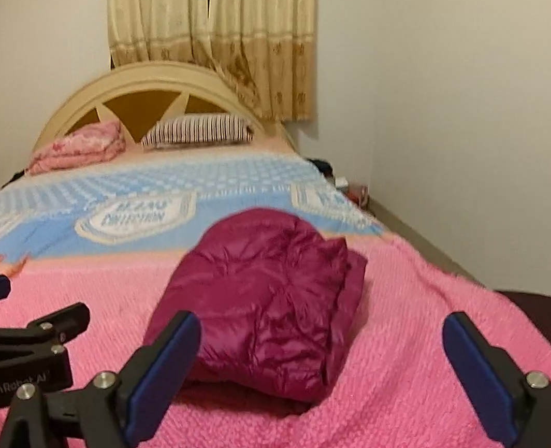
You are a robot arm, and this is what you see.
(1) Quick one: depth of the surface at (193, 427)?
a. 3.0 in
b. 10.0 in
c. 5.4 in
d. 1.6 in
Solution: b
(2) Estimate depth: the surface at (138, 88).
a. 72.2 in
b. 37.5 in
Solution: a
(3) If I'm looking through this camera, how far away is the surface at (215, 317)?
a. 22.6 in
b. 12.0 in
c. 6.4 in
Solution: b
